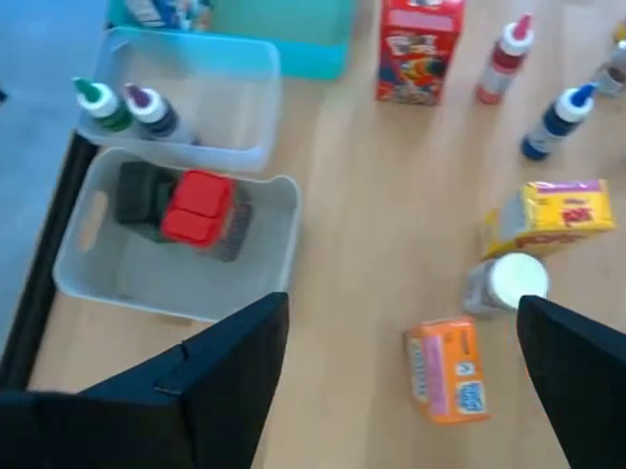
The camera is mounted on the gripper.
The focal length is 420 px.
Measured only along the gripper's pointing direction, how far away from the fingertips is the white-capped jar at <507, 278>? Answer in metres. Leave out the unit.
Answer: 0.207
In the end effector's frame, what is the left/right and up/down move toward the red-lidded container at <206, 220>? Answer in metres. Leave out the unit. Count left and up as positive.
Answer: 0.146, -0.055
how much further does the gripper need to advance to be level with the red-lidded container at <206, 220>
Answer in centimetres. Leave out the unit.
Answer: 25.2
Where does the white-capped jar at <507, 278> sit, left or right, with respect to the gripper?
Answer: right
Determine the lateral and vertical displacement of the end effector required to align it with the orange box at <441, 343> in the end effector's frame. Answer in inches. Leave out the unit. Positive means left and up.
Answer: -1.8, -4.7
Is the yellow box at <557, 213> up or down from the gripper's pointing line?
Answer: down
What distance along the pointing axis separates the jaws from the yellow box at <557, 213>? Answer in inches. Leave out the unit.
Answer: 8.6
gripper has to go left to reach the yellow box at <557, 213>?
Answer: No.
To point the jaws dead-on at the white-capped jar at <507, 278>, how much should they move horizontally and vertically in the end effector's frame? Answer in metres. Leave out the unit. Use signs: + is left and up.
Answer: -0.104, -0.088
